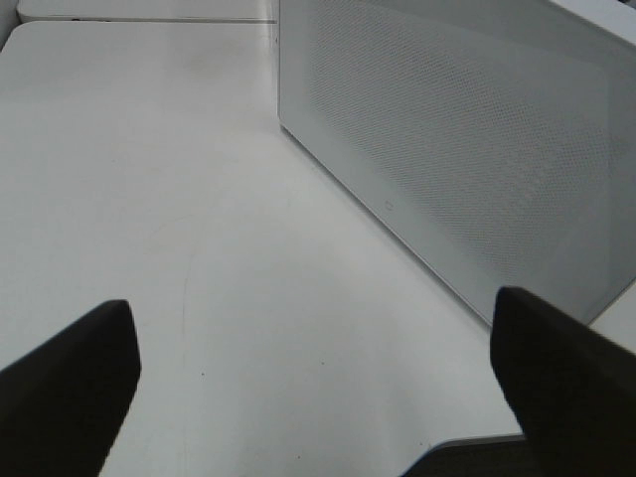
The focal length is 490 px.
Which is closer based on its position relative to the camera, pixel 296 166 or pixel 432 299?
pixel 432 299

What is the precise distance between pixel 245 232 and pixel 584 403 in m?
0.396

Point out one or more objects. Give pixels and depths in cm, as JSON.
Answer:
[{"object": "microwave door", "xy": [478, 149], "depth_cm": 33.0}]

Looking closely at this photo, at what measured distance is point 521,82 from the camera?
0.283 meters

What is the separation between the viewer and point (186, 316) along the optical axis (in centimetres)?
40.4

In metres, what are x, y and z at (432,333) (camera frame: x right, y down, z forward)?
(0.096, 0.096, 0.406)

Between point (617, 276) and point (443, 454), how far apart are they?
170 mm

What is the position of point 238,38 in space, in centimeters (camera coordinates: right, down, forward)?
(-10.9, -24.8, 68.6)

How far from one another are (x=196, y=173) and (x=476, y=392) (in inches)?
13.13

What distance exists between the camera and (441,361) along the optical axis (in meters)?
0.391

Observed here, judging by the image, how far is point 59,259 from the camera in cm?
43.5

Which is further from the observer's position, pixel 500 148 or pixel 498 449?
pixel 498 449

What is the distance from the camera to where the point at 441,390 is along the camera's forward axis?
37.6 centimetres

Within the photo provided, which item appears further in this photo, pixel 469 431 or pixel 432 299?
pixel 432 299

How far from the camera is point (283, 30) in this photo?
18.29 inches

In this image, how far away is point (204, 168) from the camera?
516mm

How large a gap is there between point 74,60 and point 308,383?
0.515m

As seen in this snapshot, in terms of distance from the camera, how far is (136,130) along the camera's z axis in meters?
0.550
